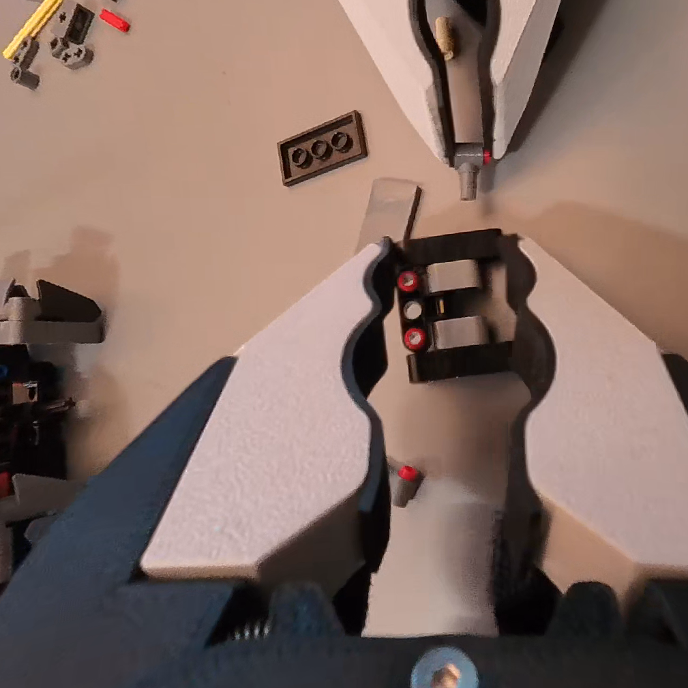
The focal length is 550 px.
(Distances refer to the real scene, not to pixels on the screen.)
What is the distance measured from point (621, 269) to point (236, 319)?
5.08 inches

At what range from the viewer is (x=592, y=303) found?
0.322ft

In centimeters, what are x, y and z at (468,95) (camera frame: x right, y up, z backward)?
(3.8, 7.6, -15.7)

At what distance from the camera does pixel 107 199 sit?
0.241 meters

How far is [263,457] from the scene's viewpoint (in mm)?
80

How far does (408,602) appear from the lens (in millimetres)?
163

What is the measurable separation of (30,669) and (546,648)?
0.050m

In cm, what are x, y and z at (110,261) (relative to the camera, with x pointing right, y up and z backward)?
(-8.8, 3.5, -23.8)

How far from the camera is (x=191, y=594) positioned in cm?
6.7

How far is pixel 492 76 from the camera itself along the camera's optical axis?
12.2cm

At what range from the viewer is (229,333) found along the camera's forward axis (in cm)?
20.3

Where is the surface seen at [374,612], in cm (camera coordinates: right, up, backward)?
(1.1, -7.7, -16.9)

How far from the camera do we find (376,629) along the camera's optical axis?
6.62 inches

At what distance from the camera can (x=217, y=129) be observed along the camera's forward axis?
21.1 cm

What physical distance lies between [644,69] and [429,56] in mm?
61
